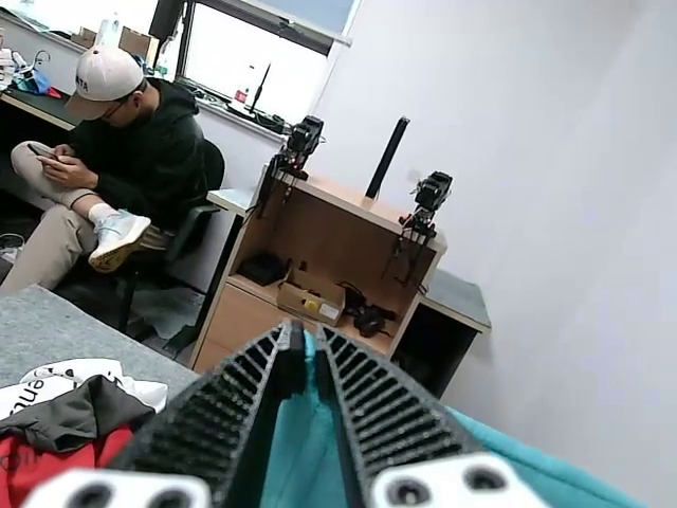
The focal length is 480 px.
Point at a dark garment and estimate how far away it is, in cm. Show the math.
Pixel: (146, 163)
Edges: (98, 193), (199, 129)
Apparent size = sqrt((199 - 98)^2 + (193 - 129)^2) = 120 px
Physical size: about 40.8 cm
Distance = focal length * physical size / apparent size = 480 * 40.8 / 120 = 163.2 cm
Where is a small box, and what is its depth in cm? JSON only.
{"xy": [142, 44], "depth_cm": 210.2}
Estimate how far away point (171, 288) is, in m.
2.242
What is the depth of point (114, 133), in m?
1.621
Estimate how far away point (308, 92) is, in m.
2.133
